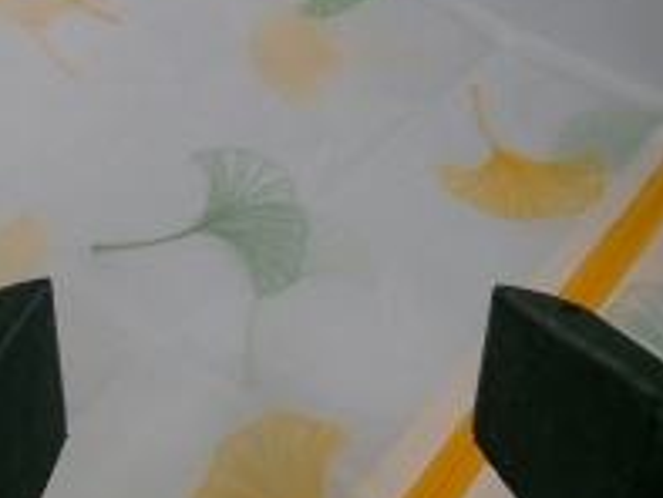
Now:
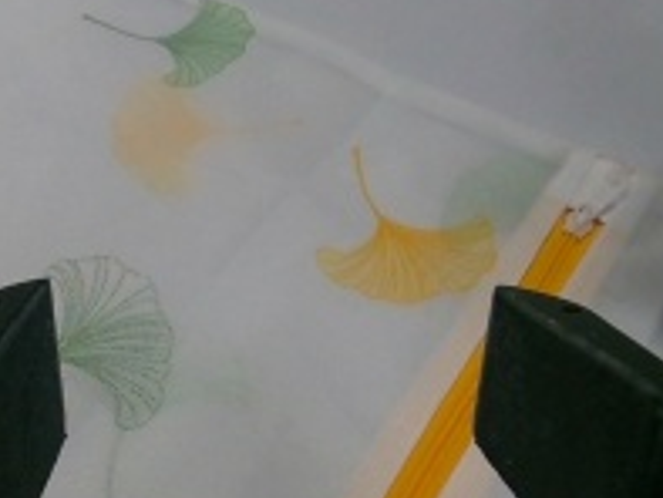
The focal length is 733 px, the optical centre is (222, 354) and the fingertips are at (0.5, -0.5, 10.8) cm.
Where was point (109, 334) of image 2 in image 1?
[249, 214]
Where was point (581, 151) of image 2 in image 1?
out of view
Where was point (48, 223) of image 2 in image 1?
[190, 120]
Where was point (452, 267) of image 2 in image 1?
[562, 194]
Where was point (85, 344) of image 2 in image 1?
[228, 220]
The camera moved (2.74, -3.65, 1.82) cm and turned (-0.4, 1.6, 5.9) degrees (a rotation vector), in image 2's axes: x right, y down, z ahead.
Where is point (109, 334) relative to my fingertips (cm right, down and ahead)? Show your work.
Same point in image 1: (249, 214)
Lens distortion: small
Corrected for the turn = (249, 214) rotated by (0.4, -1.6, -5.9) degrees = (214, 208)
Parallax in y = 208 - 334 = -126 px
Pixels from centre = 208 - 354 = -146 px
Depth = (focal length * move down - pixels from centre * move ahead) / parallax = (733 * (-3.65) - (-146) * 1.82) / (-126) = (-2675.45 - (-265.72)) / (-126) = -2409.73 / (-126) = 19.1 cm
Right of the camera = (x - centre x) * depth / focal length = (109 - 222) * 19.1 / 733 = -2.9 cm
Down from the camera = (y - centre y) * depth / focal length = (334 - 354) * 19.1 / 733 = -0.5 cm
Offset = (right, down, depth) - fingertips = (-2.9, -0.5, 19.1) - (0.5, -0.5, 10.8) = (-3.4, 0.0, 8.3) cm
Between the fingers? no
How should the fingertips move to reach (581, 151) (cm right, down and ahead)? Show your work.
Same point in image 1: out of view, so can't triangulate
Depth ~ 23.7 cm
Right of the camera = (x - centre x) * depth / focal length = (581 - 222) * 23.7 / 733 = 11.6 cm
Down from the camera = (y - centre y) * depth / focal length = (151 - 354) * 23.7 / 733 = -6.6 cm
Offset = (right, down, depth) - fingertips = (11.6, -6.6, 23.7) - (0.5, -0.5, 10.8) = (11.1, -6.1, 12.9) cm
Between the fingers? no
